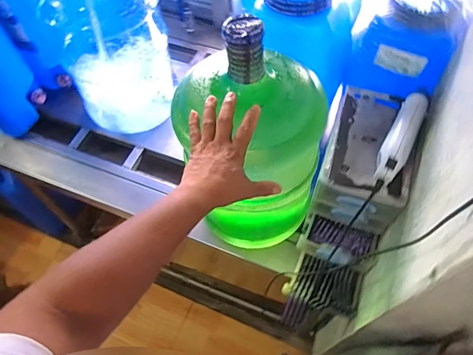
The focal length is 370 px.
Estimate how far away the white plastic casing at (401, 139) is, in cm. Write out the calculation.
Endpoints: (422, 93), (381, 180)
Real span ≈ 16.7 cm
Span in pixels = sqrt((422 - 381)^2 + (180 - 93)^2) = 96 px
Depth = focal length * real span / span in pixels = 370 * 16.7 / 96 = 64.4 cm
